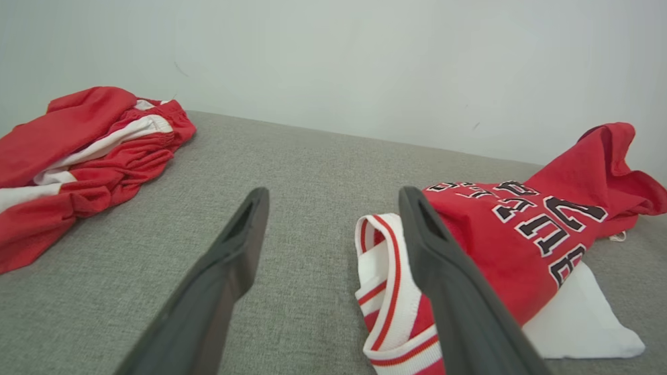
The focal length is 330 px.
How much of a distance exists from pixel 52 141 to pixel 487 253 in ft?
1.05

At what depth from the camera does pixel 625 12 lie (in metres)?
0.49

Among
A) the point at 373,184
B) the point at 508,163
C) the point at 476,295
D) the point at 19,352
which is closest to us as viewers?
the point at 476,295

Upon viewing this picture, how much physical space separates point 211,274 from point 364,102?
530 millimetres

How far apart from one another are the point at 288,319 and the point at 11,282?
0.540 feet

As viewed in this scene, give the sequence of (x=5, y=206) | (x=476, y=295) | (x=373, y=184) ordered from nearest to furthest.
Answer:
(x=476, y=295) < (x=5, y=206) < (x=373, y=184)

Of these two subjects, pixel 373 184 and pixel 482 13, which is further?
pixel 482 13

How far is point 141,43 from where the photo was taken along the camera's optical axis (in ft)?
1.73

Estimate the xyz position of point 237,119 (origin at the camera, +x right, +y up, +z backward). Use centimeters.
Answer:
(-12.8, 8.9, -42.9)

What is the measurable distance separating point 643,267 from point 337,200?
26.7 cm

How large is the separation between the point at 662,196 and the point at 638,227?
0.04 m

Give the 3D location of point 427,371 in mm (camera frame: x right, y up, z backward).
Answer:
(45, -90, -166)

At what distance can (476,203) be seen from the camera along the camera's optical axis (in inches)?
9.23

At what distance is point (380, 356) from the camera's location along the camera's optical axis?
0.17m

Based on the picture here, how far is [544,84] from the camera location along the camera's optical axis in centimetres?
55.4

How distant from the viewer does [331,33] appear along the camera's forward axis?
51.8cm

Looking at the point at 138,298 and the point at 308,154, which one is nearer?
the point at 138,298

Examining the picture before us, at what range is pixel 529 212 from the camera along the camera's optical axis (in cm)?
24.7

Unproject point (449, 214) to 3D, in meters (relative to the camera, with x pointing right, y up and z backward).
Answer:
(0.078, -0.018, -0.227)

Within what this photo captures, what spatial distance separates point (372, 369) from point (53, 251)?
21.0cm

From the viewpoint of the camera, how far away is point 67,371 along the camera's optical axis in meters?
0.16

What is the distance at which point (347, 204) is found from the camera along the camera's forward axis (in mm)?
286

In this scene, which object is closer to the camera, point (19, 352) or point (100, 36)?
point (19, 352)
